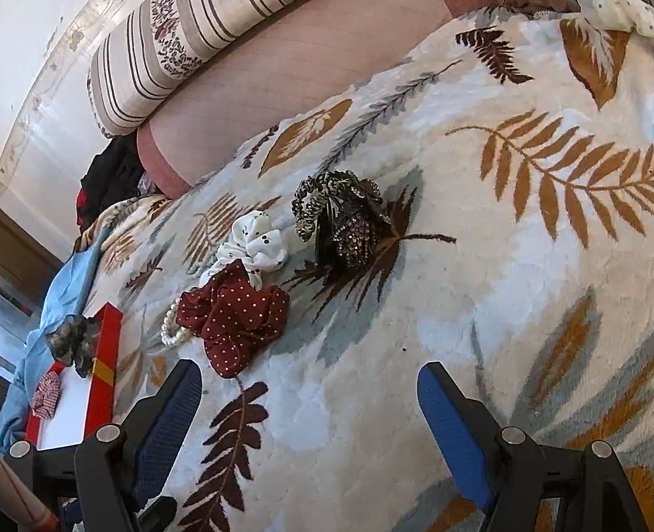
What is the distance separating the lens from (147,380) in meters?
0.296

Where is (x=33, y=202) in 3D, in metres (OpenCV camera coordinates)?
(-1.246, -0.286, 1.022)

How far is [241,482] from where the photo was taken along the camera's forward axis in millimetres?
169

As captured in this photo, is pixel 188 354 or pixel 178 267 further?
pixel 178 267

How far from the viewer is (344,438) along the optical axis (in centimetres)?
15.9

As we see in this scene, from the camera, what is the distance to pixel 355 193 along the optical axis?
23.4 cm

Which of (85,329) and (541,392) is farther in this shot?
(85,329)

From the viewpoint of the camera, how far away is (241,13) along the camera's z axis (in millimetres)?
426

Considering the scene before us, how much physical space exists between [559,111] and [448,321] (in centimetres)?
20.5

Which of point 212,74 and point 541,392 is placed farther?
point 212,74

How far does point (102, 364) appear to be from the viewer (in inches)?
12.74

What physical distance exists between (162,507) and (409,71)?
542 millimetres

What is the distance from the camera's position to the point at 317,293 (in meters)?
0.244

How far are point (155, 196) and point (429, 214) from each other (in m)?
0.701

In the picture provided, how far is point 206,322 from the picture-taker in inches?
8.73

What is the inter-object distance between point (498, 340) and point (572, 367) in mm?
41

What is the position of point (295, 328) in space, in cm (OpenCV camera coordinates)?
(-2.2, 4.3, 23.2)
